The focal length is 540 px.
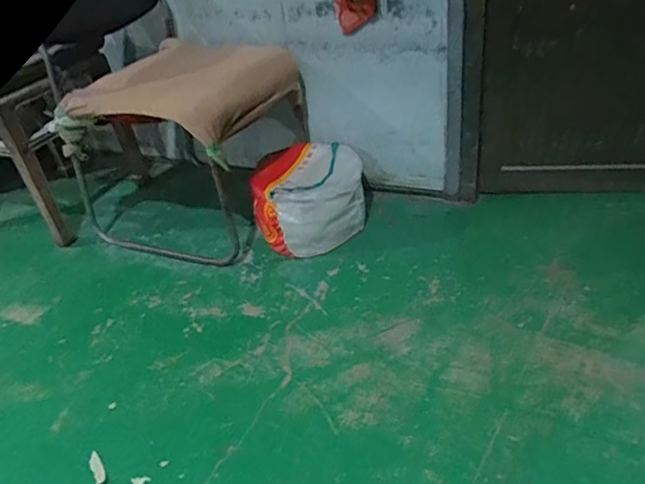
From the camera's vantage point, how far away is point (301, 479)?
89.8cm

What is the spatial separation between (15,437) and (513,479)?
3.021 feet

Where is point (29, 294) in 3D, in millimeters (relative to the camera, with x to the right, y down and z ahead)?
(-747, 133, 1364)

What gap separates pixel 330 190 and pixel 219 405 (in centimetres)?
60.5

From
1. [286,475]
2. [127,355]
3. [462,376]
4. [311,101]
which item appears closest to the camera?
[286,475]

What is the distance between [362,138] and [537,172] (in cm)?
50.2

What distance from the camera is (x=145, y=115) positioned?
1.222 metres

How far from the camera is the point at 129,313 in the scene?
129.9 cm

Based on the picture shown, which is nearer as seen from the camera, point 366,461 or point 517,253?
point 366,461

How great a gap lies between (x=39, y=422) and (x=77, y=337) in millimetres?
220

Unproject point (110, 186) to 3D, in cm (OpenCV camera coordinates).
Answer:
(-75.8, -19.9, 191.5)

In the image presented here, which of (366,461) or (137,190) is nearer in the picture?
(366,461)

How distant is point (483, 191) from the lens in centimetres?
156.7

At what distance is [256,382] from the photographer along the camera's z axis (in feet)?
3.548

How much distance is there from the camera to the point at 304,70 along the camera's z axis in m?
1.549

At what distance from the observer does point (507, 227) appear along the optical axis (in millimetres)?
1479

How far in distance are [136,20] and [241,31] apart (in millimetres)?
302

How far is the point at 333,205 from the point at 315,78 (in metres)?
0.411

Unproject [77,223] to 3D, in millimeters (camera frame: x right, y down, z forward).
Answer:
(-763, -56, 1670)

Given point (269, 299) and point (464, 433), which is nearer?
point (464, 433)

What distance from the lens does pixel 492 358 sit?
3.466ft

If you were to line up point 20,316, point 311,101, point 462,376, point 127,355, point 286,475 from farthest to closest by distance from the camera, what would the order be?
point 311,101
point 20,316
point 127,355
point 462,376
point 286,475

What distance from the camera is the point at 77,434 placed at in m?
1.021
